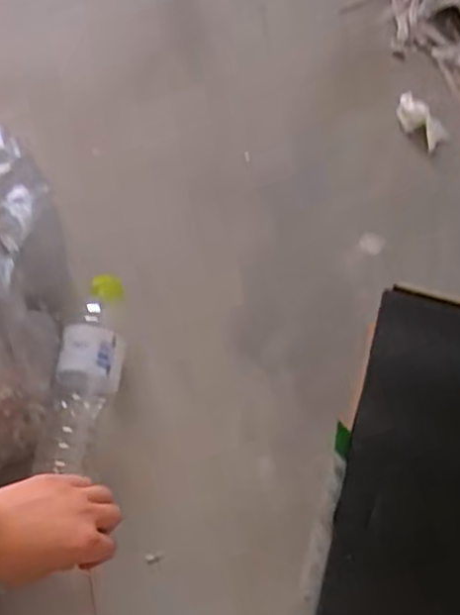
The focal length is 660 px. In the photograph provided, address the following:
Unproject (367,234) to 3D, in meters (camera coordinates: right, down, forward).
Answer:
(0.153, -0.078, 0.758)

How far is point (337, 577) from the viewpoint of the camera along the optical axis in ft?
1.74

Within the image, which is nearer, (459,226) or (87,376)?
(87,376)

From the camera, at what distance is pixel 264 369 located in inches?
26.93

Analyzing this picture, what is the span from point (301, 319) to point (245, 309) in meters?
0.06

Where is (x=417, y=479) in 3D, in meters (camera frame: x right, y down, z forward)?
(0.159, 0.146, 0.544)

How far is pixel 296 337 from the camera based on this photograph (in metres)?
0.68

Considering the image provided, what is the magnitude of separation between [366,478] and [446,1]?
25.26 inches

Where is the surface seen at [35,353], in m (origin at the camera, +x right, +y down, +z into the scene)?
(-0.187, 0.045, 0.621)

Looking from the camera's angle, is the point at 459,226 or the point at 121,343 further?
the point at 459,226

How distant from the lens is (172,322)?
67.3 centimetres

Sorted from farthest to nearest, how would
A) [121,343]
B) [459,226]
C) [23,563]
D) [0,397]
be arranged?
1. [459,226]
2. [121,343]
3. [0,397]
4. [23,563]

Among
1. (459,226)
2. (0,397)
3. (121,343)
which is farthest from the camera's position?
(459,226)

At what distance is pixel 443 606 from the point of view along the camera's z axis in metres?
0.68

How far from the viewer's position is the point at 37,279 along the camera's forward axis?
2.121ft

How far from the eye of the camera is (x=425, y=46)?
887 mm

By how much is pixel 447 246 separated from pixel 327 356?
19.9cm

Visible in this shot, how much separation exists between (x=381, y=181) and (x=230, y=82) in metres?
0.21

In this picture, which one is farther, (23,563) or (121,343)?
(121,343)

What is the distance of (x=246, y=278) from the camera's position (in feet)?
2.19

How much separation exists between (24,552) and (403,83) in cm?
70.4

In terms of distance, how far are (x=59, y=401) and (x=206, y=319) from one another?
17.0 centimetres

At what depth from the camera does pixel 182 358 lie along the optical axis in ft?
2.24
